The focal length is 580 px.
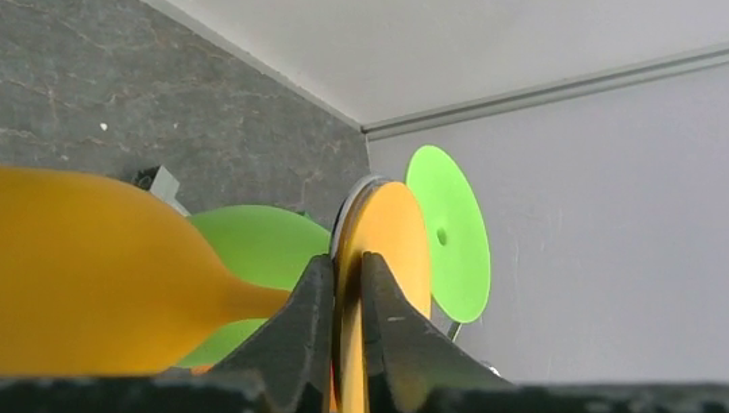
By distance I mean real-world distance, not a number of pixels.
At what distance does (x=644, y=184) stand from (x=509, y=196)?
8.65 inches

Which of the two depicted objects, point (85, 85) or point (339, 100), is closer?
point (85, 85)

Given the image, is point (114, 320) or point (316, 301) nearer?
point (316, 301)

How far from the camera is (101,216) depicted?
169 mm

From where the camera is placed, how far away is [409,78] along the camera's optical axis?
0.943 metres

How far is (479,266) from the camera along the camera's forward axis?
0.264m

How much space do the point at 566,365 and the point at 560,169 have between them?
0.328m

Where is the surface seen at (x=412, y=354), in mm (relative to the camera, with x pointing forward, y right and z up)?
(82, 7, -20)

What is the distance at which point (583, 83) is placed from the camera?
99.9cm

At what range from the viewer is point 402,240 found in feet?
0.561

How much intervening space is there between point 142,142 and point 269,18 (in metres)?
0.252

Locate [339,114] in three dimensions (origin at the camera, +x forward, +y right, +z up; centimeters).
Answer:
(101.6, -4.4, 16.2)

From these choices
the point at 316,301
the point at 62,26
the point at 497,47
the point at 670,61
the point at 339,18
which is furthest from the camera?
the point at 670,61

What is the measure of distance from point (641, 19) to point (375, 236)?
0.820 metres

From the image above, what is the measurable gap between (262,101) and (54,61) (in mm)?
327

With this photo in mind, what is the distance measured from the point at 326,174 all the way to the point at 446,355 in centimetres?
84.9

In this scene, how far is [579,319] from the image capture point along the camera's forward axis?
969 mm

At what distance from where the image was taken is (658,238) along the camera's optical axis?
36.90 inches

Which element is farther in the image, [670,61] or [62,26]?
[670,61]

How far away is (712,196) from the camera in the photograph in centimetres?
91.4

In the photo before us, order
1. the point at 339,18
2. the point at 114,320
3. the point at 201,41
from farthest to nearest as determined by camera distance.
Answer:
the point at 339,18
the point at 201,41
the point at 114,320

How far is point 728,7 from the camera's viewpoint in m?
0.808

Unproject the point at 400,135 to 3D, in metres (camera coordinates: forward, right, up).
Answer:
(1.133, 0.069, 0.138)
